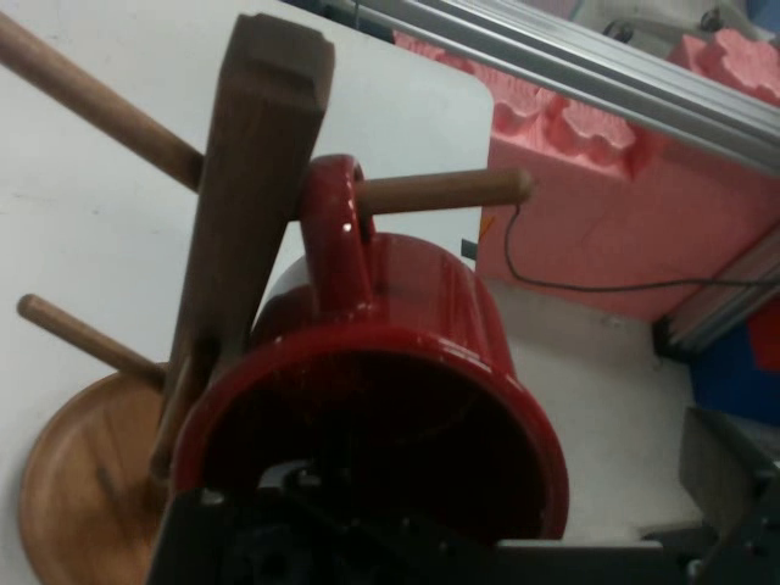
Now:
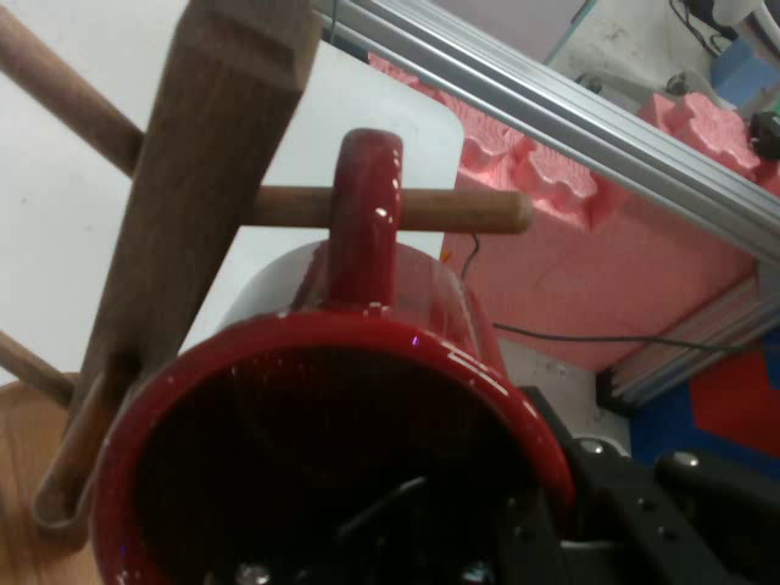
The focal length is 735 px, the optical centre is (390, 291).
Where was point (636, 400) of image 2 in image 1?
[695, 345]
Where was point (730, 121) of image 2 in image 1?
[764, 53]
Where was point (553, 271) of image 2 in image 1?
[598, 224]
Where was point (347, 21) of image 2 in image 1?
[370, 3]
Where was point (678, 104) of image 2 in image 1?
[709, 43]
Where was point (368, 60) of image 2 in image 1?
[394, 38]
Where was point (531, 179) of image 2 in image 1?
[568, 136]
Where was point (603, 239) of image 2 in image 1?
[646, 187]
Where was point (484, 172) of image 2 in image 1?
[519, 134]
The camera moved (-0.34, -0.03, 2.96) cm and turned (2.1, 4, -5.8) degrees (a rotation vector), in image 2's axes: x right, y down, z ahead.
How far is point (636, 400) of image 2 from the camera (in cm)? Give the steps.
In image 1: (695, 345)
Lens distortion: small
Corrected for the turn = (695, 345) rotated by (-2.1, -4, 5.8) degrees = (629, 398)
Shift in x = 629 - 636 = -7 px, too small to triangulate
Depth by eye ≈ 135.3 cm
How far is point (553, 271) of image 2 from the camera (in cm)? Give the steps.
In image 1: (598, 224)
Lens distortion: small
Corrected for the turn = (598, 224) rotated by (-2.1, -4, 5.8) degrees = (547, 270)
Shift in x = 547 - 553 = -6 px, too small to triangulate
Depth by eye ≈ 120.6 cm
